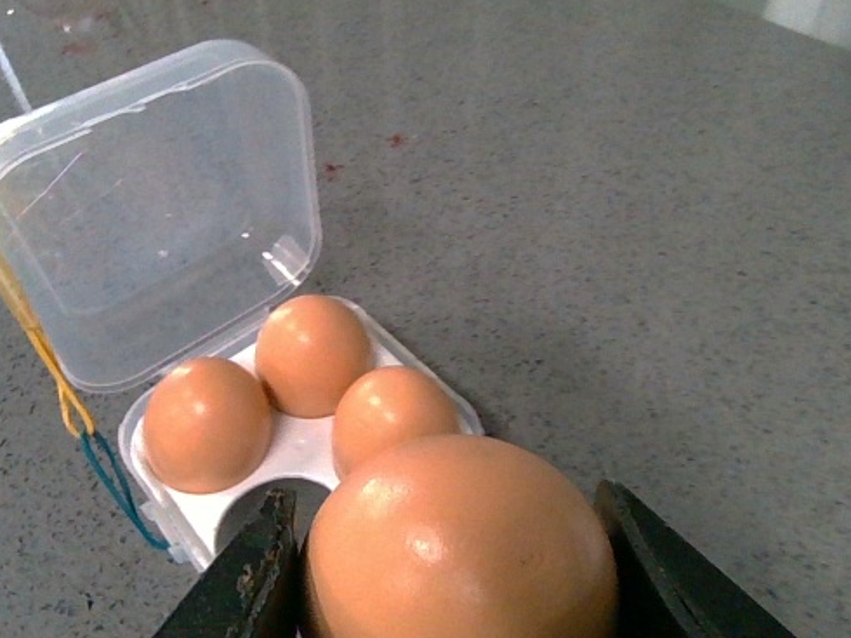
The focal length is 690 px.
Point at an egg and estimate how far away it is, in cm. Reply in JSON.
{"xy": [461, 611], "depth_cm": 7.6}
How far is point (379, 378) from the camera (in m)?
0.213
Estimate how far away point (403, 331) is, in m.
0.309
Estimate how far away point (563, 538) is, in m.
0.082
